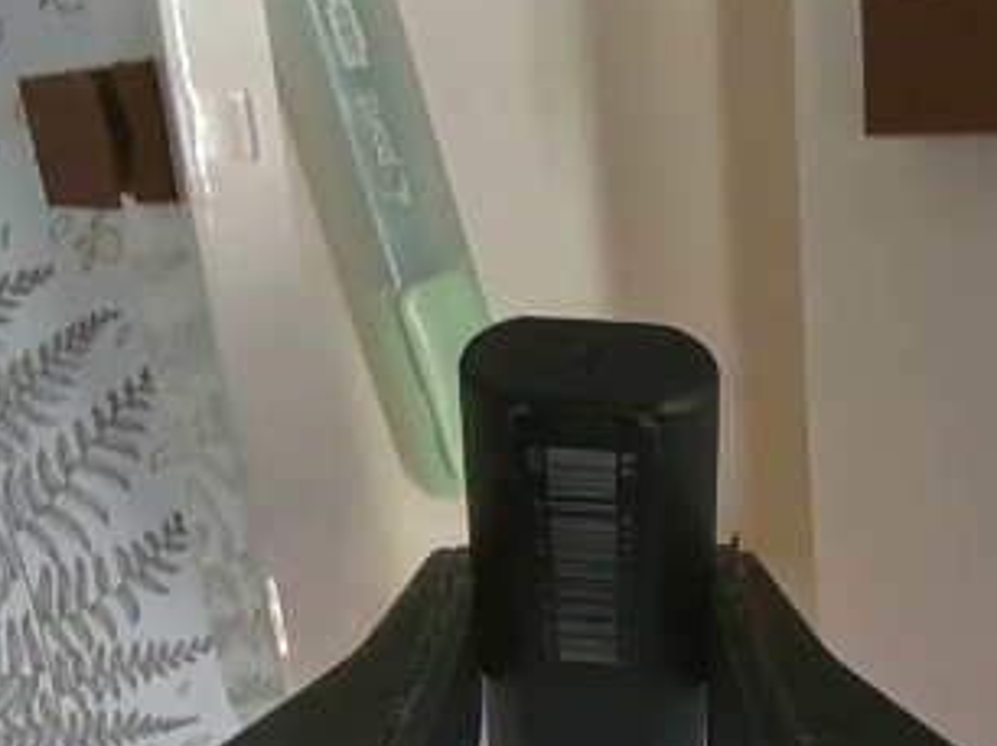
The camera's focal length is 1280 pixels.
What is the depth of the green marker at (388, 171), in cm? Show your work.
Actual size ≈ 2.4 cm
Endpoints: (314, 194), (442, 156)
Size in the image = √((442 − 314)² + (194 − 156)²) = 134 px
Depth = focal length × actual size ÷ size in the image = 1280 × 2.4 ÷ 134 = 22.9 cm
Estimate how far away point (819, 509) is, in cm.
22.1
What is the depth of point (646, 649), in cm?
13.1
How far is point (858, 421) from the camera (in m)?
0.21
